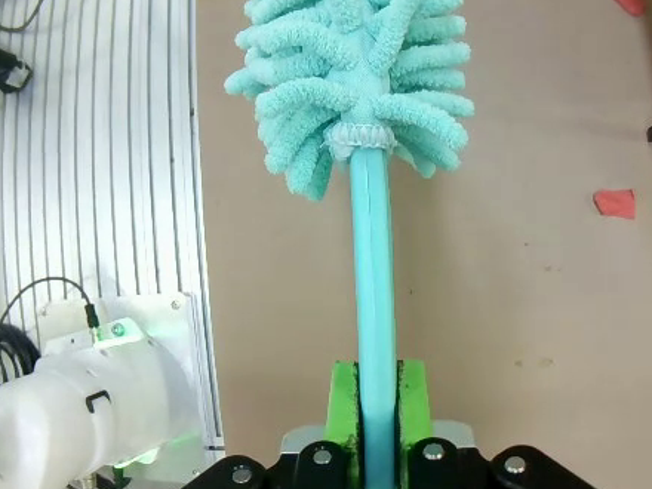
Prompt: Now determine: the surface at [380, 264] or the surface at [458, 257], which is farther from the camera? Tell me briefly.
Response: Probably the surface at [458, 257].

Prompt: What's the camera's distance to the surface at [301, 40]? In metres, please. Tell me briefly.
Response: Approximately 0.14 m.

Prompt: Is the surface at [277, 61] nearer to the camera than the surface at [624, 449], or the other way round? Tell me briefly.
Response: Going with the surface at [277, 61].

